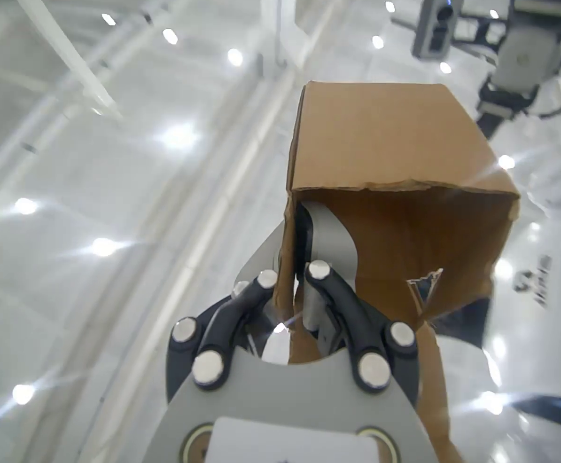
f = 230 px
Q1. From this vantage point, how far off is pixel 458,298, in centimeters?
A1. Depth: 10cm.

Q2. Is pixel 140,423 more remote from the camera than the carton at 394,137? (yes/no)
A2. Yes.

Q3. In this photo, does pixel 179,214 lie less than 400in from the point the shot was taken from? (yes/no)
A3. Yes.

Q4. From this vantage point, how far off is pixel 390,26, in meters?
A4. 4.47m.

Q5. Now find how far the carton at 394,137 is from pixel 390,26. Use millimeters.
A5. Somewhere around 6709mm.

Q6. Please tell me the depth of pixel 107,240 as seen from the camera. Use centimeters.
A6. 363cm.

